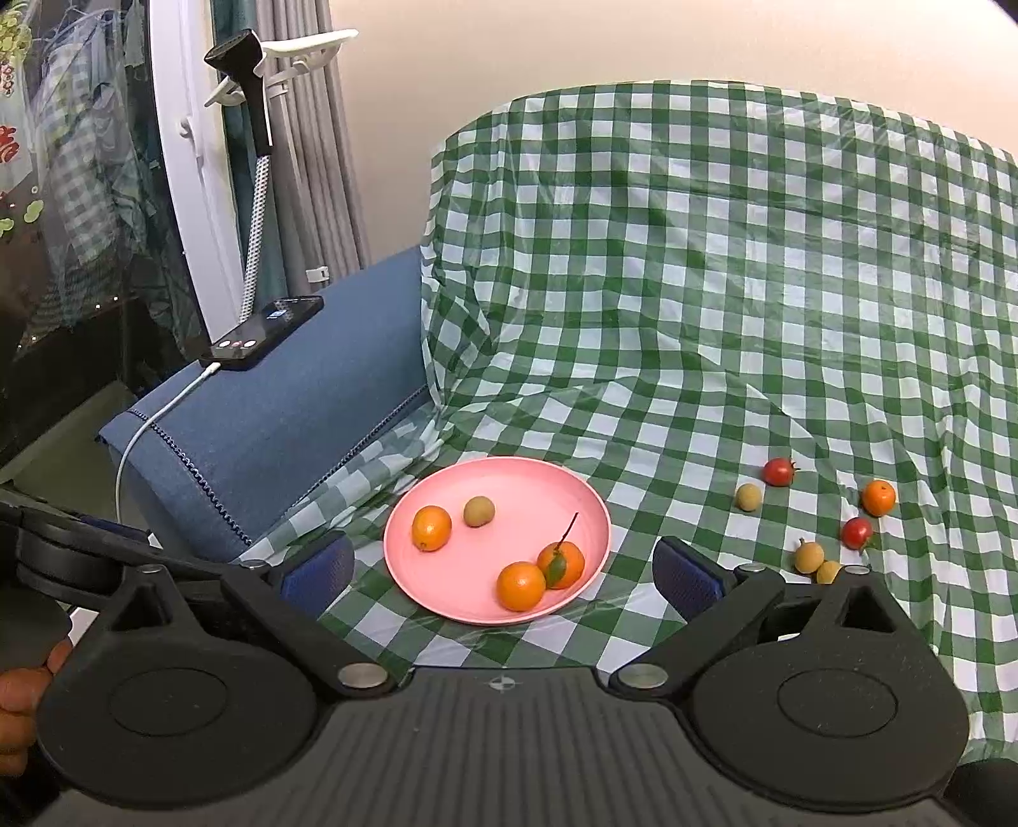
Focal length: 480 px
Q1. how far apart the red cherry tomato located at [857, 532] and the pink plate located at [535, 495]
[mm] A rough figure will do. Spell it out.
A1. three hundred nineteen millimetres

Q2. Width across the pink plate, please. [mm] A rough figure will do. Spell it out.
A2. one hundred ninety-two millimetres

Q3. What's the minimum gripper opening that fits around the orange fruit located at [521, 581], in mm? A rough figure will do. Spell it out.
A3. thirty-eight millimetres

